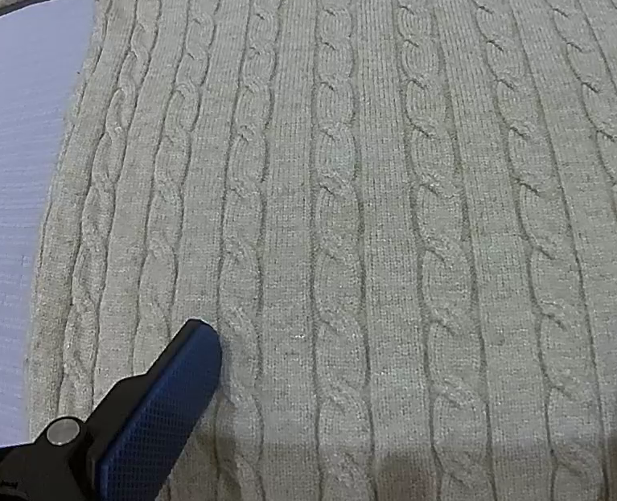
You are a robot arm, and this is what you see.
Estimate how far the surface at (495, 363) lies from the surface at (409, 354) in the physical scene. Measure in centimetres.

Somewhere around 1.8cm.

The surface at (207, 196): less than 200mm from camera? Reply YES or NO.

YES.

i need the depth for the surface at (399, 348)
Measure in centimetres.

Roughly 10.3cm.

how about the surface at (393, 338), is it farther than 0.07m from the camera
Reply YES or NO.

YES.

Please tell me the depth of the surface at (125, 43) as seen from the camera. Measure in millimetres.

I'd say 159mm.

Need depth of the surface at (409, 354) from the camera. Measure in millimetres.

The surface at (409, 354) sits about 102mm away.

